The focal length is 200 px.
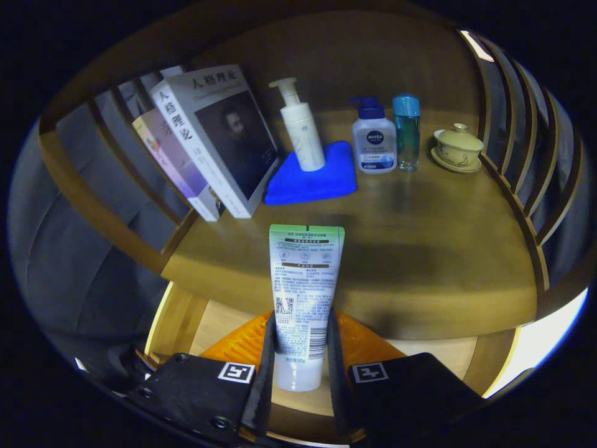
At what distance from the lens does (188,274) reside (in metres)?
0.239

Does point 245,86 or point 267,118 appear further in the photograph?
point 267,118

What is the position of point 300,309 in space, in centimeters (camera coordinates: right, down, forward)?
(0.1, 5.7, 10.9)

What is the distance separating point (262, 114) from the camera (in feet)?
1.050

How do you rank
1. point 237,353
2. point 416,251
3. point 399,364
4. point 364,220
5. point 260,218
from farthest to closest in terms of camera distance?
point 260,218 > point 364,220 > point 416,251 > point 237,353 > point 399,364

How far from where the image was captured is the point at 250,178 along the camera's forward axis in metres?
0.295

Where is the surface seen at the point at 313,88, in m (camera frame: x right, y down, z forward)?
(0.020, -0.249, 0.255)

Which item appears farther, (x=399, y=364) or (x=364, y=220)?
(x=364, y=220)

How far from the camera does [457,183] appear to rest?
0.212 meters

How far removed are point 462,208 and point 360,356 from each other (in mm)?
223

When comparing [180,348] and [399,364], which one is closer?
[399,364]

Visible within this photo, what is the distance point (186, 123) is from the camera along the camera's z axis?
177 millimetres

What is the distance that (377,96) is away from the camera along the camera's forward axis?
0.236 meters

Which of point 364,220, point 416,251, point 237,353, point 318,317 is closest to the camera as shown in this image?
point 237,353

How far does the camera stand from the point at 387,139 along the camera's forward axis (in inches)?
8.30

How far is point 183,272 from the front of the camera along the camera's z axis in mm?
243

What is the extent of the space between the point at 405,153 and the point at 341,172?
0.095 m

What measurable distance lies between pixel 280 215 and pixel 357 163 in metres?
0.135

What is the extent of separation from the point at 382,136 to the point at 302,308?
0.226m

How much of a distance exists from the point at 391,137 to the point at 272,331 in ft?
0.843

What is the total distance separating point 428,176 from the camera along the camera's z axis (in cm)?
23.6

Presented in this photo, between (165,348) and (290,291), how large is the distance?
323mm

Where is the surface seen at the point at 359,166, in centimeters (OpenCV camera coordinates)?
(8.3, -9.2, 26.5)
